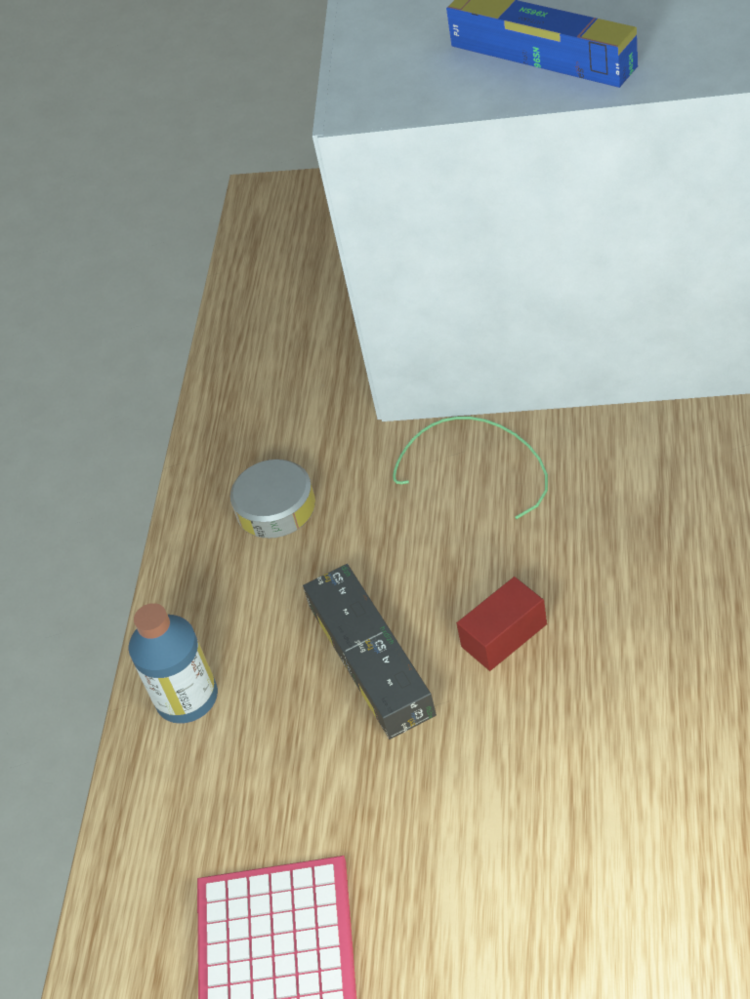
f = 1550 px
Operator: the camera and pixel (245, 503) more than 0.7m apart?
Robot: yes
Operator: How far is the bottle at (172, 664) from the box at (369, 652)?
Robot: approximately 0.18m
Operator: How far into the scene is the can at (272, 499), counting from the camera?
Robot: approximately 1.59m
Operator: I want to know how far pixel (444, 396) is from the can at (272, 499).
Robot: approximately 0.22m
